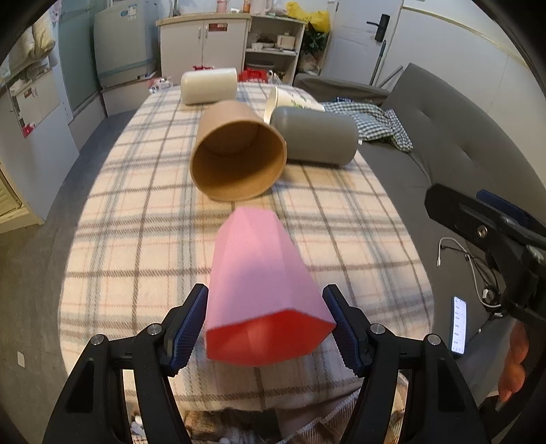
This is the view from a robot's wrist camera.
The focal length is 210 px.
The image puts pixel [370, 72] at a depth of 100.9cm.
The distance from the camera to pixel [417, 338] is 14.8cm.
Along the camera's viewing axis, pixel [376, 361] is 5.5cm out.
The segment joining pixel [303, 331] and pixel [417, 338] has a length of 16.2cm.
